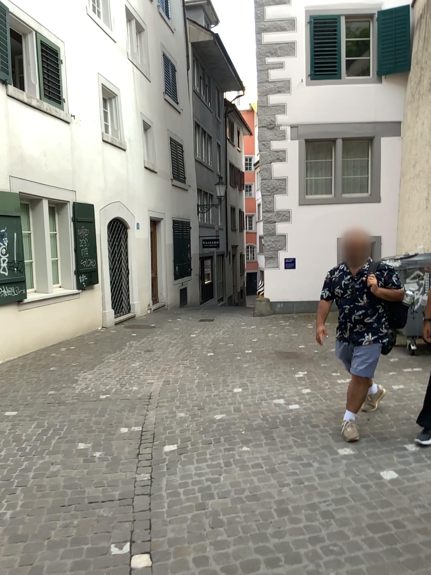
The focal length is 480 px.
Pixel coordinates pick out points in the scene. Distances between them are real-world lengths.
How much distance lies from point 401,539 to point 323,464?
91 centimetres

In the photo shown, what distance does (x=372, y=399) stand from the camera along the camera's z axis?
167 inches

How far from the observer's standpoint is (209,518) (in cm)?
268

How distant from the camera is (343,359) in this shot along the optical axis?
3.77 meters

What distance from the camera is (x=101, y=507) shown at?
2.91m

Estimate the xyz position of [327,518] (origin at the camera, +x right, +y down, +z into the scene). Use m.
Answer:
(0.61, 1.28, 2.58)

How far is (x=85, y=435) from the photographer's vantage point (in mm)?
4125

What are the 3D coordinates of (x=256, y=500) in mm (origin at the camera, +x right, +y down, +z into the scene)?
(245, 1303, 2834)

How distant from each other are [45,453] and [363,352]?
2.62 metres

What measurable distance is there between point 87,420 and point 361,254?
2915 millimetres

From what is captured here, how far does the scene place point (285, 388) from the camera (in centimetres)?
497

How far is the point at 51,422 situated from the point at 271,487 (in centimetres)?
240

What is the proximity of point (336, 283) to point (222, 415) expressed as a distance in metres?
1.63

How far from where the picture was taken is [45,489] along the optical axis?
3152 millimetres

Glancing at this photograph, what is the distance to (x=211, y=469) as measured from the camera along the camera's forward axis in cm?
333

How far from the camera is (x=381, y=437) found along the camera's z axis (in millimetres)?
3596

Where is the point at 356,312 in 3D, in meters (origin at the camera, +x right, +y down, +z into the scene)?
(1.12, 0.24, 3.74)
